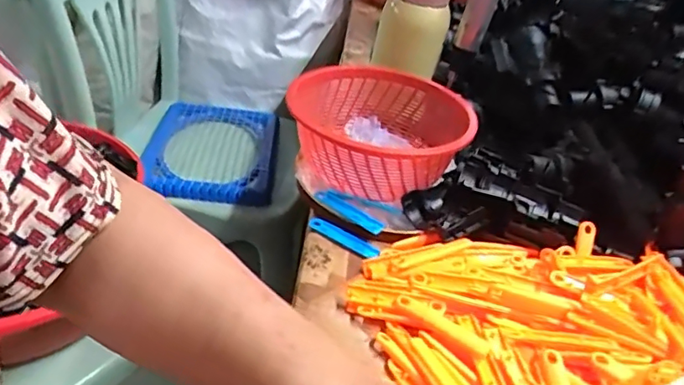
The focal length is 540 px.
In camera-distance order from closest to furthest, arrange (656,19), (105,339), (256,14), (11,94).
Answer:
1. (11,94)
2. (105,339)
3. (656,19)
4. (256,14)

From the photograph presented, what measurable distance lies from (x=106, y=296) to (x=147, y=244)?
36 mm

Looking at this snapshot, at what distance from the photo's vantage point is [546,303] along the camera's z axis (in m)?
0.409

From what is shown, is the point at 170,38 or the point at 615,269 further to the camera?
the point at 170,38

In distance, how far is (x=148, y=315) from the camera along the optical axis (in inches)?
11.53

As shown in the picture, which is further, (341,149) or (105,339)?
(341,149)

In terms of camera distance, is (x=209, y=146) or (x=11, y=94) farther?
(x=209, y=146)

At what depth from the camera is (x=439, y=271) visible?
0.442 metres

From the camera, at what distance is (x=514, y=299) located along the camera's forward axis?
41.3 centimetres

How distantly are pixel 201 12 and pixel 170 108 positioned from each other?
0.743 ft

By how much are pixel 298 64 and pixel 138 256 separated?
3.149 feet

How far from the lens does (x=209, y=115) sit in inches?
48.13

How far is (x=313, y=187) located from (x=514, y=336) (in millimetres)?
242

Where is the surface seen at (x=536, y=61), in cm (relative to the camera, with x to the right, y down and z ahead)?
(21.0, -14.2, 58.4)

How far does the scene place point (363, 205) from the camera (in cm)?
50.3

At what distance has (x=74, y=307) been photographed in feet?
1.056

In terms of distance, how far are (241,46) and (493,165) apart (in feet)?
2.798

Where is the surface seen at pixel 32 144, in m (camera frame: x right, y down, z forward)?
(-0.146, -0.023, 0.255)

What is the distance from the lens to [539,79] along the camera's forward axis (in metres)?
0.570

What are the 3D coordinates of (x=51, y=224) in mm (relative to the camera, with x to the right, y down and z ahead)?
(-146, 16, 272)

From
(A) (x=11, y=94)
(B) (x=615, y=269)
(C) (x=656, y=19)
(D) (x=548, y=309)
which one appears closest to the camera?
(A) (x=11, y=94)

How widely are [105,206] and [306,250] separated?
0.677ft

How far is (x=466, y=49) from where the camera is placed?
0.638 meters
